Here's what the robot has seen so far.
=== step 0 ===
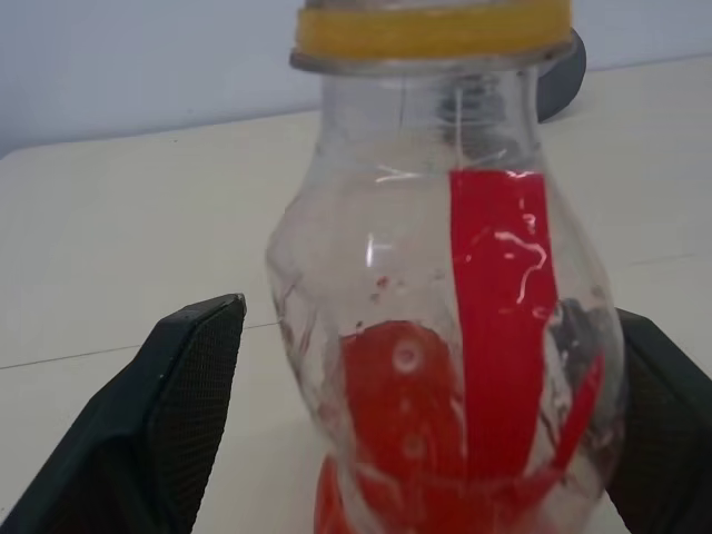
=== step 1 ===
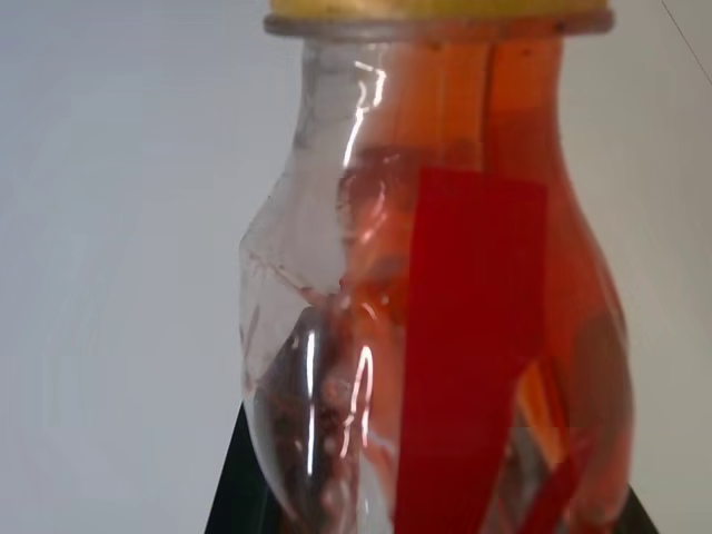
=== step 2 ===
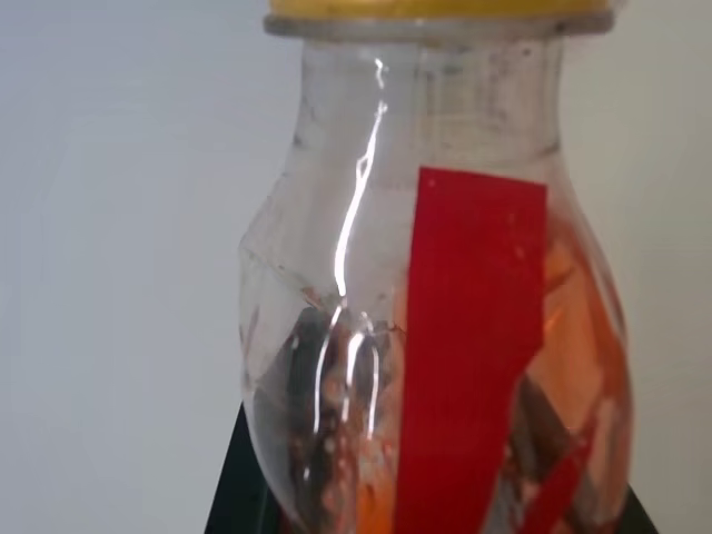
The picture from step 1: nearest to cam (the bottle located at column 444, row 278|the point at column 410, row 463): the point at column 410, row 463
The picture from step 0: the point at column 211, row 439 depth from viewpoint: 78 mm
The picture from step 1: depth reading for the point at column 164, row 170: 296 mm
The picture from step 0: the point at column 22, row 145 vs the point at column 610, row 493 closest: the point at column 610, row 493
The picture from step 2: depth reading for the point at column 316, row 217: 199 mm
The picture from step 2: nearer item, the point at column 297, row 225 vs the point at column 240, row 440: the point at column 240, row 440
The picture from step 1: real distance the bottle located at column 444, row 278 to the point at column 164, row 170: 212 mm
